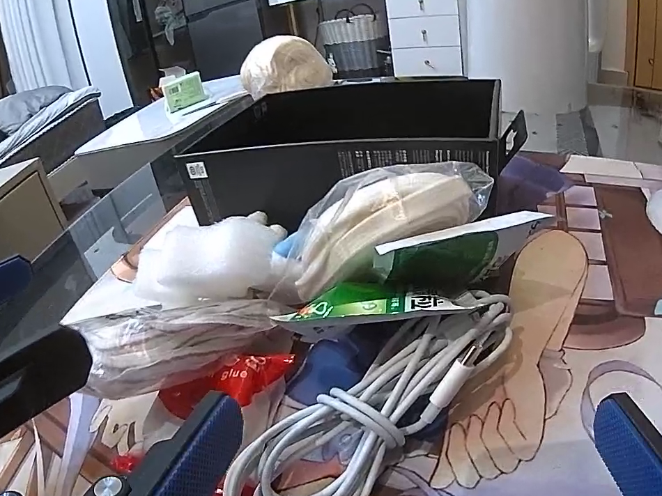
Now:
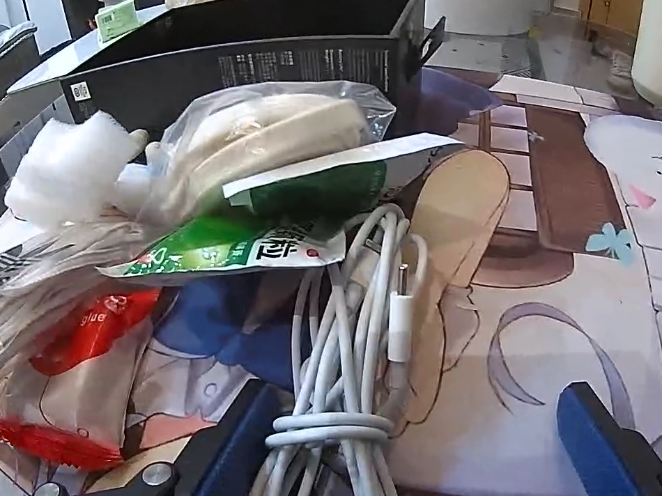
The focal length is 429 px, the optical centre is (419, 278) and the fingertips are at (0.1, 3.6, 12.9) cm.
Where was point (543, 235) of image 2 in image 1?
[619, 303]
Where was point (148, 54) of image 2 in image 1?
[267, 143]
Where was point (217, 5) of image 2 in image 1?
[312, 95]
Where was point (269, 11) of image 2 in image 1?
[364, 103]
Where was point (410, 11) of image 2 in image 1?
[493, 108]
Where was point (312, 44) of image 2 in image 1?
[423, 145]
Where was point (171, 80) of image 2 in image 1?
[293, 168]
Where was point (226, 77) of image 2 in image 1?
[344, 168]
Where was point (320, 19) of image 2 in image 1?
[411, 113]
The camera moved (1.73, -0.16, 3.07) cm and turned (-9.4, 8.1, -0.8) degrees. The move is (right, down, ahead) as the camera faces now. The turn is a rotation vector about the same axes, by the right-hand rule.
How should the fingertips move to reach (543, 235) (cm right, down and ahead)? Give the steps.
In image 1: (619, 303)
Lens distortion: too large to triangulate
Depth by eye ≈ 17.6 cm
Right of the camera ≈ 5.3 cm
Down from the camera ≈ -1.9 cm
From the fingertips = (right, down, depth) - fingertips = (5.3, -1.9, 17.6) - (0.1, 3.6, 12.9) = (5.2, -5.5, 4.7) cm
Is that point where the fingertips would close? no
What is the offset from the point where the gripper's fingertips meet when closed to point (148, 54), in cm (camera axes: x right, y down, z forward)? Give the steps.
In image 1: (267, 143)
Lens distortion: too large to triangulate
Depth by eye ≈ 19.9 cm
Right of the camera ≈ -16.9 cm
Down from the camera ≈ -13.9 cm
From the fingertips = (right, down, depth) - fingertips = (-16.9, -13.9, 19.9) - (0.1, 3.6, 12.9) = (-17.0, -17.5, 7.0) cm
Is that point where the fingertips would close? no
